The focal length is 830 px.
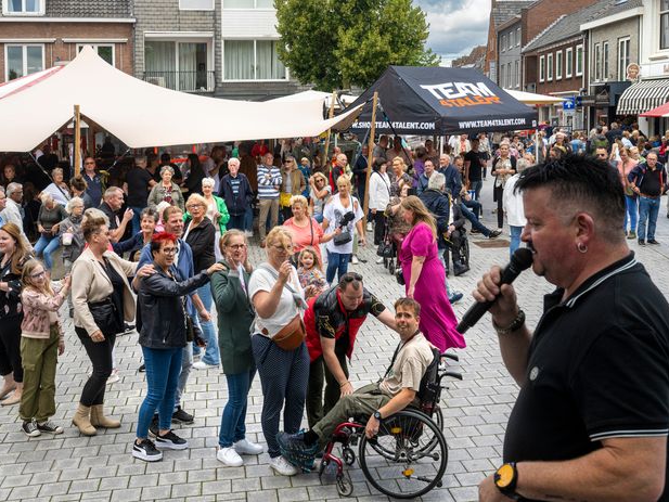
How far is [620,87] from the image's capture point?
37.8 metres

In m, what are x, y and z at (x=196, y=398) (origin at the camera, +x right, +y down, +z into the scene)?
(-1.27, 1.36, 7.61)

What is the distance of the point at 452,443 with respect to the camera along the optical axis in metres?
6.46

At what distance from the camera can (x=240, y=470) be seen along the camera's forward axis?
19.9 ft

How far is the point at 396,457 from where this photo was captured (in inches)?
225

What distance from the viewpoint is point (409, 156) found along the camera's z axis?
1909 cm

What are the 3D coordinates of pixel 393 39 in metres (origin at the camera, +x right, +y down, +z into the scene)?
(2.38, -8.61, 33.66)

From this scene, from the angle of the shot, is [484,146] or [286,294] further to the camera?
[484,146]

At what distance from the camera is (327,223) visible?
11773mm

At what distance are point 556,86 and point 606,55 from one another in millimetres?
9700

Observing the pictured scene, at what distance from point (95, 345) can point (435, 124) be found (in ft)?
34.8

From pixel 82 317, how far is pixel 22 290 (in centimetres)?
91

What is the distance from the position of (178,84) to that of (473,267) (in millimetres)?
24708

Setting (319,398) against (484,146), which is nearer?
(319,398)

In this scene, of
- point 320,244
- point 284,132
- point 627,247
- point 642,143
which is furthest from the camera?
point 642,143

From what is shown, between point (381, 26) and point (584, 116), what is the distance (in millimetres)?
15572

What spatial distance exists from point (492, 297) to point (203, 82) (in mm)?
34572

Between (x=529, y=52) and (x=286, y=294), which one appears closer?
(x=286, y=294)

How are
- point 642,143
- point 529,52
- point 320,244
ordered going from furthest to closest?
point 529,52 > point 642,143 > point 320,244

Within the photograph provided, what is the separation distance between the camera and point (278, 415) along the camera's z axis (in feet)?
19.5

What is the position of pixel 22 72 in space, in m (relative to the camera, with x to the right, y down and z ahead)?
(-12.86, -7.37, 33.84)

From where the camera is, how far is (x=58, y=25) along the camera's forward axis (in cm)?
3368

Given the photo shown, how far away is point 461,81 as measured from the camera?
1803 centimetres
